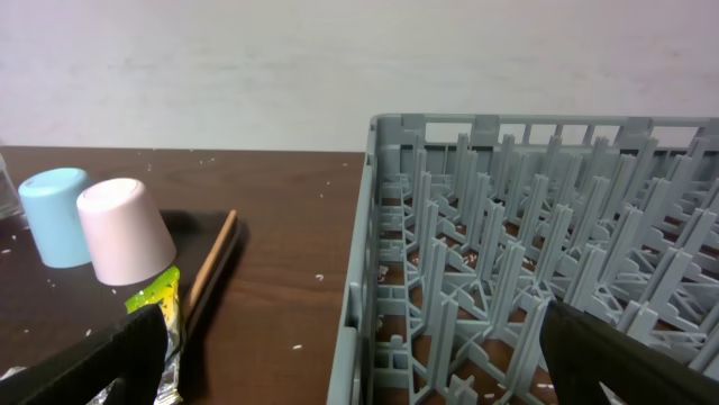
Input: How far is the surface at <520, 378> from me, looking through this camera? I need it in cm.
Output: 23.9 cm
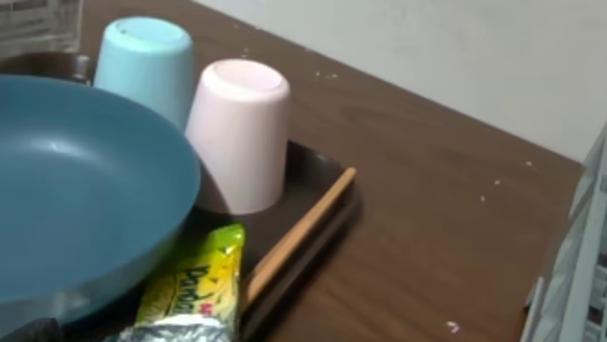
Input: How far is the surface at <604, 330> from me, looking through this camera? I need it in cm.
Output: 35.1 cm
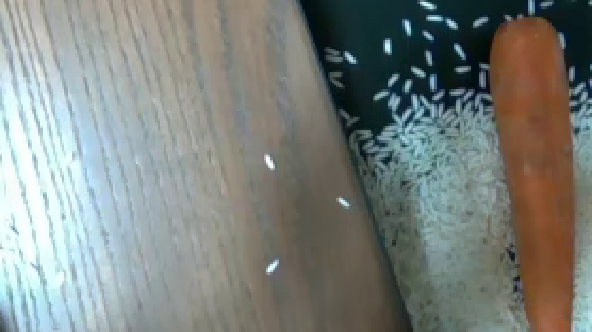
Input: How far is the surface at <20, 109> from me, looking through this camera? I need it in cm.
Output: 26.0 cm
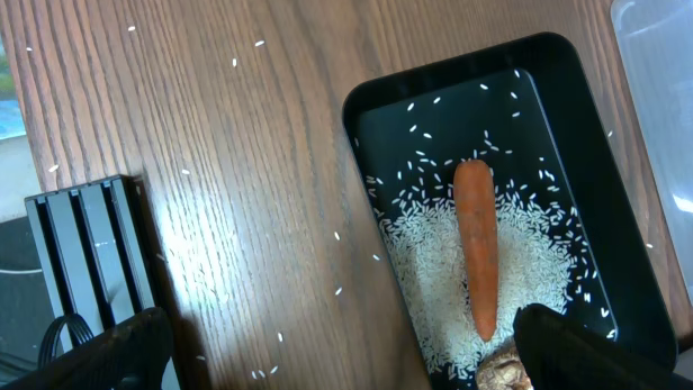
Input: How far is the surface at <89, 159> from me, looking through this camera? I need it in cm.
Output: 25.3 cm
